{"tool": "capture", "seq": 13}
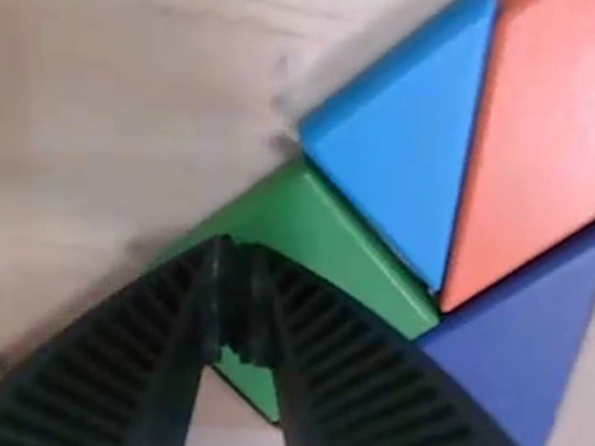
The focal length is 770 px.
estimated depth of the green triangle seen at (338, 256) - 12.3 cm.
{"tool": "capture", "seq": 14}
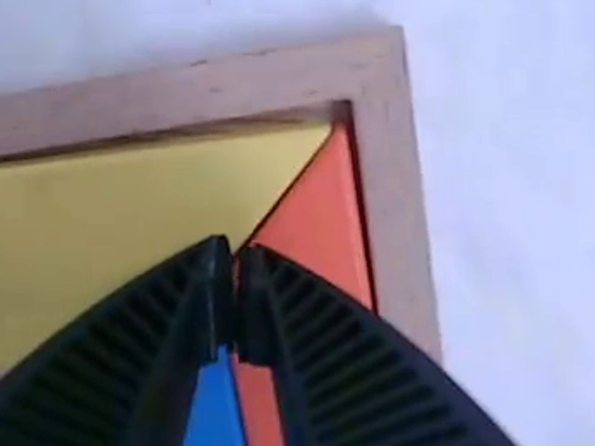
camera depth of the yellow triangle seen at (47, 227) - 12.7 cm.
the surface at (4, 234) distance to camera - 12.8 cm.
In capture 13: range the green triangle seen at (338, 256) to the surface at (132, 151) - 3.7 cm.
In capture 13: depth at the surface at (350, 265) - 12.4 cm.
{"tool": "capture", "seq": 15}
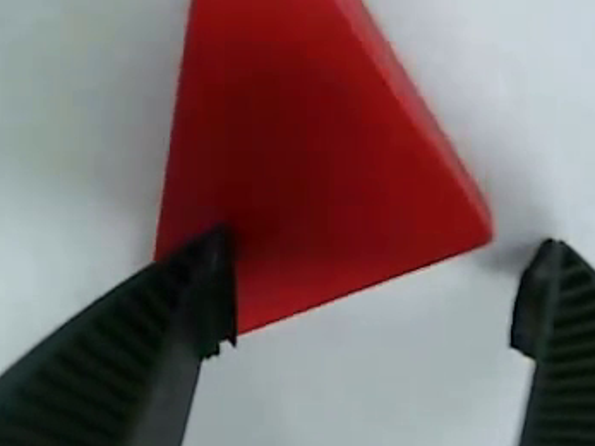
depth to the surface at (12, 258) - 15.3 cm.
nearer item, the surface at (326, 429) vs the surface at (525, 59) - The surface at (525, 59).
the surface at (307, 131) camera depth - 12.1 cm.
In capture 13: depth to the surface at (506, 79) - 10.9 cm.
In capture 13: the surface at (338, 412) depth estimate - 9.3 cm.
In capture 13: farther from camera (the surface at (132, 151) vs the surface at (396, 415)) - The surface at (132, 151).
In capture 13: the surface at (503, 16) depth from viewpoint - 10.6 cm.
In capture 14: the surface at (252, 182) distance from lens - 12.6 cm.
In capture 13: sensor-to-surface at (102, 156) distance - 12.3 cm.
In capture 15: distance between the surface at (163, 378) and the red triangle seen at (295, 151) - 4.2 cm.
